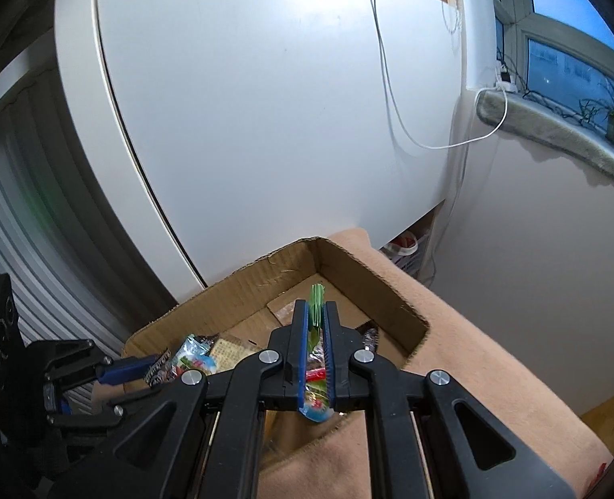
Of the point at (428,219) and the point at (286,80), which sits deeper in the scene?
[A] the point at (286,80) [B] the point at (428,219)

[B] the point at (428,219)

How far off is the point at (446,74) from the point at (428,219)?
[A] 34.1 inches [B] 8.4 inches [C] 16.9 inches [D] 68.9 inches

[C] 16.9 inches

Depth reading at the point at (458,226)?
[A] 24.3 inches [B] 35.7 inches [C] 77.4 inches [D] 52.6 inches

[A] 24.3 inches

depth from camera for the point at (429,387)
[A] 3.5 inches [B] 2.3 inches [C] 1.5 inches

[B] 2.3 inches

Give the depth of the point at (221,120) relative to the camera.
[A] 3.8 inches [B] 16.7 inches [C] 7.9 inches

[C] 7.9 inches

Tell me the distance from the viewpoint to the point at (446,74).
[A] 49.7 inches [B] 25.9 inches [C] 95.5 inches [D] 13.5 inches

[D] 13.5 inches

Length of the straight line joining the point at (261,120) and the point at (429,387)?
[A] 18.3 inches [B] 33.4 inches [C] 10.0 inches

[C] 10.0 inches

